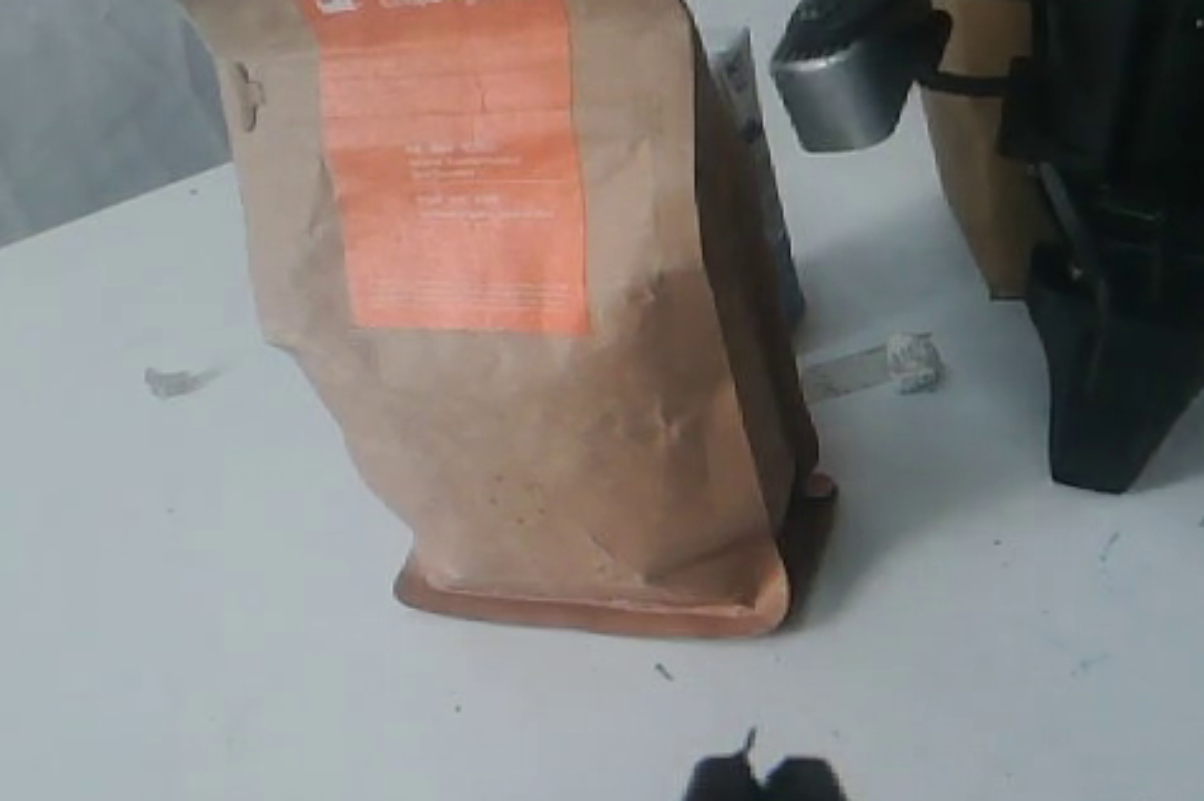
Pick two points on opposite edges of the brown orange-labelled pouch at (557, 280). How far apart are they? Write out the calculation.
Real size ≈ 10.5 cm
Edges: (291, 352), (758, 226)
Size in pixels = √((758 - 291)² + (352 - 226)²) = 484 px
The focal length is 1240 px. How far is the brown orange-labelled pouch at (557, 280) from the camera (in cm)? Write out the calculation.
Depth = focal length × real size / size in pixels = 1240 × 10.5 / 484 = 26.9 cm
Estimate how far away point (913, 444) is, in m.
0.38
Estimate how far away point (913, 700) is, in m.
0.30
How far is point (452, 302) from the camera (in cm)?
25.6
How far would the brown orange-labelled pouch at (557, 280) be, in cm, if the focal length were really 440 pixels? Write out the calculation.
Depth = focal length × real size / size in pixels = 440 × 10.5 / 484 = 9.5 cm
